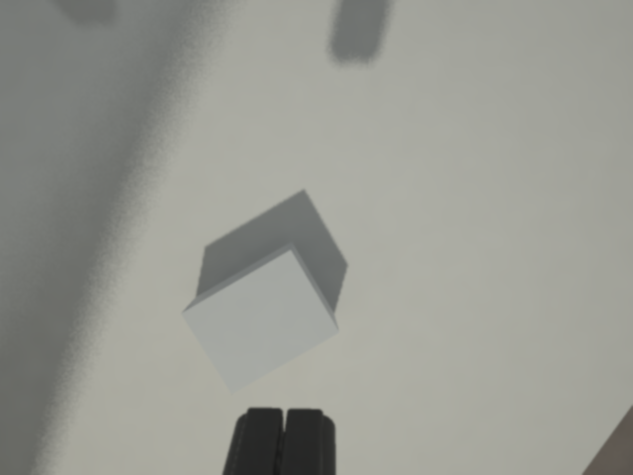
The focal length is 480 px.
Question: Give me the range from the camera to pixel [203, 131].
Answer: 0.243 m

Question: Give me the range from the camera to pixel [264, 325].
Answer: 0.223 m

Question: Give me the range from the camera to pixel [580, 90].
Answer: 0.248 m

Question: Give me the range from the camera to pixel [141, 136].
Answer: 0.243 m

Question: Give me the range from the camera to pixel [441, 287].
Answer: 0.257 m

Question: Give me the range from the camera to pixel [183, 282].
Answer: 0.251 m

